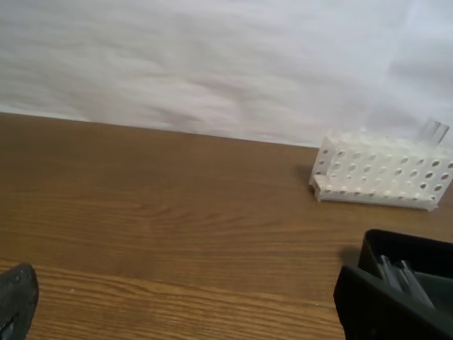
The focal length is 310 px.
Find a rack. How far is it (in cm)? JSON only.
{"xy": [384, 169], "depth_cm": 43.2}
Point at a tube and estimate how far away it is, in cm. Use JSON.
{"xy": [432, 129], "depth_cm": 50.4}
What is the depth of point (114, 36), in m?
0.568
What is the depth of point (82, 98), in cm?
63.5
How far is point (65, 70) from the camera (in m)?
0.611
